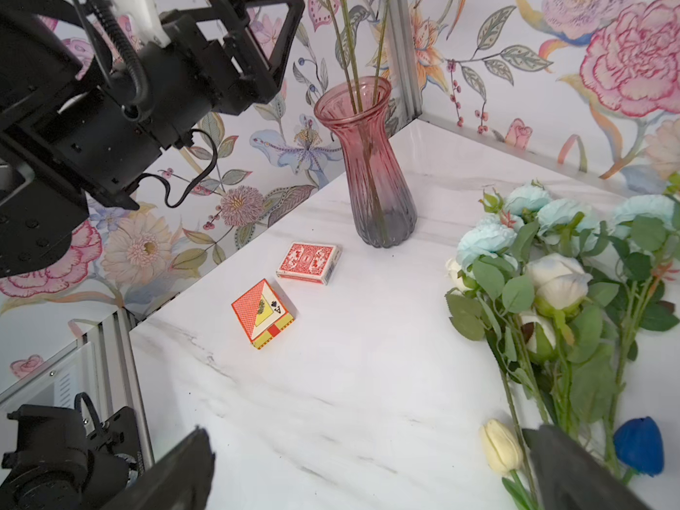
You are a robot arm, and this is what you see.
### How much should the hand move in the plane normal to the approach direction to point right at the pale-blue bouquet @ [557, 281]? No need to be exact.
right 19 cm / down 8 cm

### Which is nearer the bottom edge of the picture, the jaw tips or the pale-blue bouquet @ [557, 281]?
the jaw tips

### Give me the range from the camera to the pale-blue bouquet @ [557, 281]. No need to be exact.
34 cm

